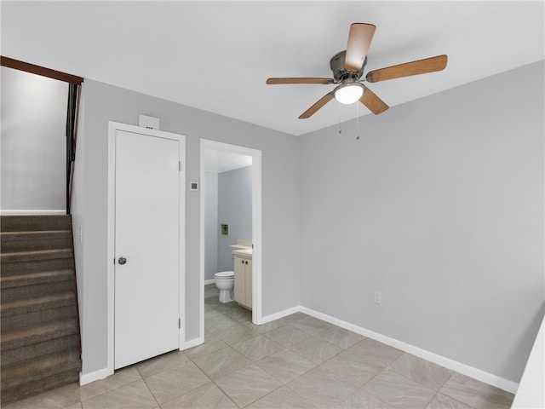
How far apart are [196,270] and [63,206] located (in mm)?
2783

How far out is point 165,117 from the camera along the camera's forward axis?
8.87 ft

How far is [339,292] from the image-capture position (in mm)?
3387

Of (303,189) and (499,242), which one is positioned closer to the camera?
(499,242)

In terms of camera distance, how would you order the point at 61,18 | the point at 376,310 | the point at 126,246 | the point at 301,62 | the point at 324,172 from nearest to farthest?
the point at 61,18
the point at 301,62
the point at 126,246
the point at 376,310
the point at 324,172

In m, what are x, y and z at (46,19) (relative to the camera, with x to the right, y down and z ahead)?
(-1.32, -1.08, 1.60)

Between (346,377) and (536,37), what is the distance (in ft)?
9.27

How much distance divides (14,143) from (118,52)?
3207mm

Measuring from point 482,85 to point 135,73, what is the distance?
2.88m

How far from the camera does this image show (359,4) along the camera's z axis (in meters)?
1.49

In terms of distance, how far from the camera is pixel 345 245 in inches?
131

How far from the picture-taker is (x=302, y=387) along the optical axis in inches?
86.4

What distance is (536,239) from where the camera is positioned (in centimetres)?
204

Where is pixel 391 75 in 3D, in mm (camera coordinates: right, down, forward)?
(726, -788, 1677)

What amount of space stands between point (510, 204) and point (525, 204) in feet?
0.29

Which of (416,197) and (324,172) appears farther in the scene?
(324,172)

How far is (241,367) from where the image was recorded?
246 centimetres

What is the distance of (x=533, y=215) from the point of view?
6.78ft

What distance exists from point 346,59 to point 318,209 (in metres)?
2.30

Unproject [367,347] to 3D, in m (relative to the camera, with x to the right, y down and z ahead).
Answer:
(0.98, 1.47, 2.83)

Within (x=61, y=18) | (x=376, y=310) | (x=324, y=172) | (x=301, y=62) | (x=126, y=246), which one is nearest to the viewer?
(x=61, y=18)

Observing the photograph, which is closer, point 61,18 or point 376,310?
point 61,18

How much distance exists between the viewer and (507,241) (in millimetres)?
2176
